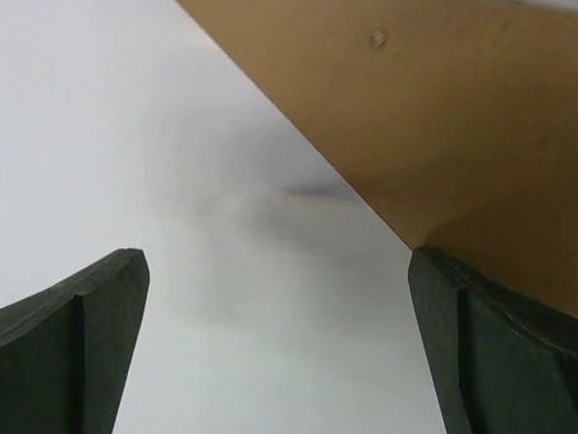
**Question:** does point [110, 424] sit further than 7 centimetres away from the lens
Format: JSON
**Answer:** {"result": true}

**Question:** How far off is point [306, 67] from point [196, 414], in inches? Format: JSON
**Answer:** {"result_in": 7.1}

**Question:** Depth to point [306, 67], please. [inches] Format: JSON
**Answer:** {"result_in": 5.7}

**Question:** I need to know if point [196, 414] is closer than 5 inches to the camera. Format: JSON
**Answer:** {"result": false}

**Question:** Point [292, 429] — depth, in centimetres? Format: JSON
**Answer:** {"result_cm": 21.7}

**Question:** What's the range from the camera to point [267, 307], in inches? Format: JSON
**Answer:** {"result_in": 7.6}

